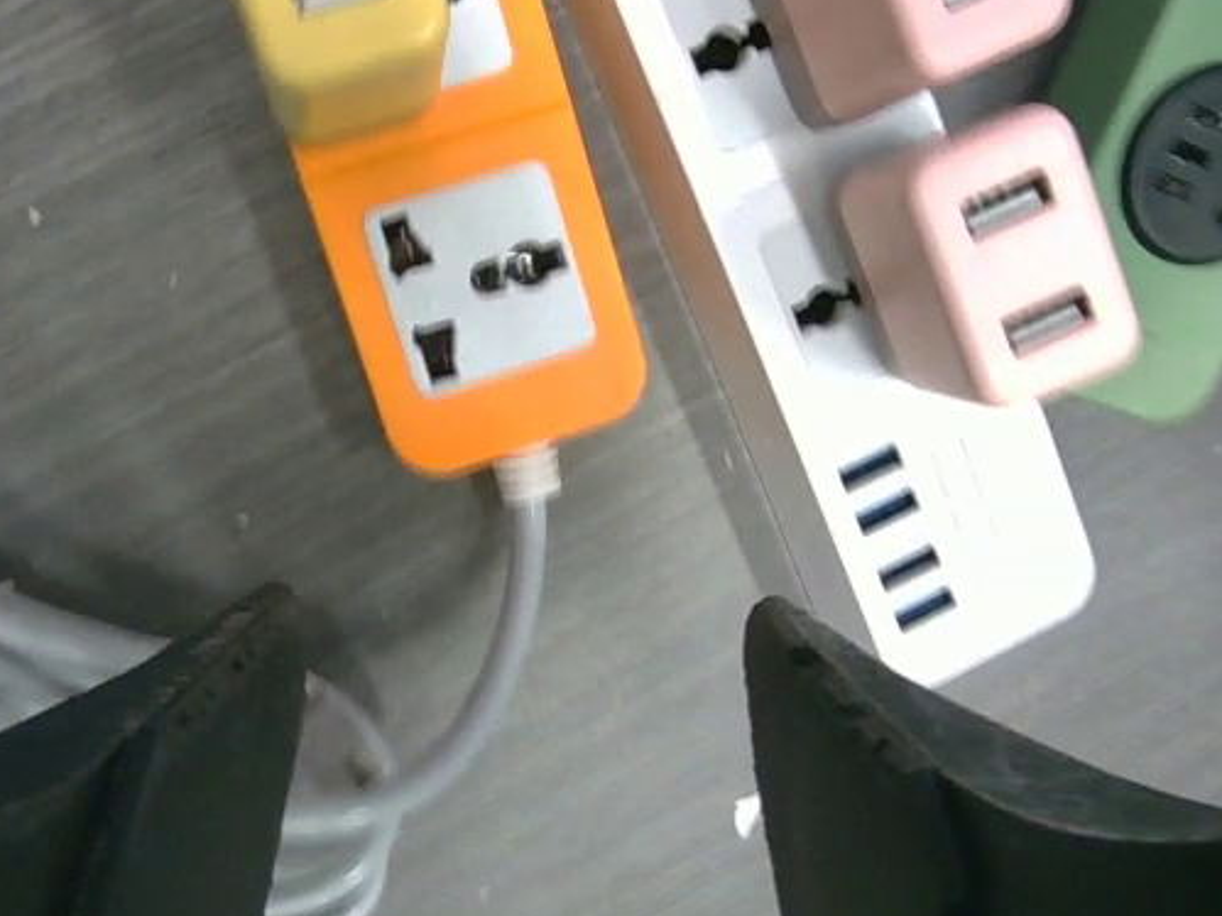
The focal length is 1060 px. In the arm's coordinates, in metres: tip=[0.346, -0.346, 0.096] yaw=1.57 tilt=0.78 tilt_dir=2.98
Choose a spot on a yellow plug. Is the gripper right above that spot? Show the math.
Yellow plug: pixel (346, 1)
Spot straight below the gripper: (473, 534)
Gap right in the picture ≈ -0.022 m
Gap up in the picture ≈ 0.080 m
Picture right, in the arm's axes = (cos(yaw), sin(yaw)) = (cos(1.57), sin(1.57)) = (0.001, 1.000)
Picture up, in the arm's axes = (-sin(yaw), cos(yaw)) = (-1.000, 0.001)
Move = gap right × picture right + gap up × picture up = -0.022 × (0.001, 1.000) + 0.080 × (-1.000, 0.001) = (-0.080, -0.022) m
Target = tip + move = (0.346, -0.346) + (-0.080, -0.022) = (0.266, -0.368) m
Length of the move = √((-0.080)² + (-0.022)²) = 0.083 m
Lined up (within 0.02 m)? 0.083 ≥ 0.02, so no
